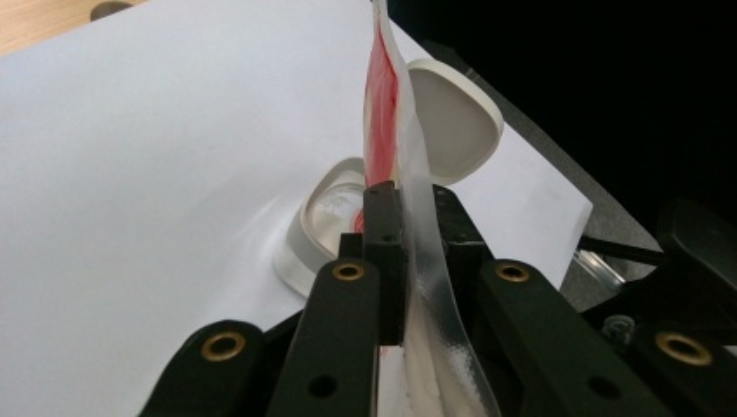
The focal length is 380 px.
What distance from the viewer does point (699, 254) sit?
14.46 inches

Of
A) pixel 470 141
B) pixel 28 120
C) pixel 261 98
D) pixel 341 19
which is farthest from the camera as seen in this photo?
pixel 341 19

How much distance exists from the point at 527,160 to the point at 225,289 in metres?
0.371

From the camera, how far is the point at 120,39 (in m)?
0.331

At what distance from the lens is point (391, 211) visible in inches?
3.84

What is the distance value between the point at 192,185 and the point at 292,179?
83 mm

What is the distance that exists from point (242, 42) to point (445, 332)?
0.387 metres

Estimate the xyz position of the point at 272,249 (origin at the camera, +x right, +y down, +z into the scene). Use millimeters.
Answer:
(-79, 33, 309)

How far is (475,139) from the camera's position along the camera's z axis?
21.4 cm

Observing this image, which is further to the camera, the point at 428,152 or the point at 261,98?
the point at 261,98

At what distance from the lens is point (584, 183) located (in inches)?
55.46

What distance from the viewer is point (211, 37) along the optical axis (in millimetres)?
368

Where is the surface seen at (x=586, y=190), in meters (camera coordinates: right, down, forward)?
(0.832, -0.071, 1.432)

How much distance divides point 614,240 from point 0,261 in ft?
5.392

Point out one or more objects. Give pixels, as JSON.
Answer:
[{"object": "pouch", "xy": [409, 174]}]

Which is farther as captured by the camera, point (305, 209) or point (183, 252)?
point (183, 252)

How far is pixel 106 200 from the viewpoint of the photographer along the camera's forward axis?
277mm

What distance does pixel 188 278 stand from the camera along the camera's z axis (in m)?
0.277
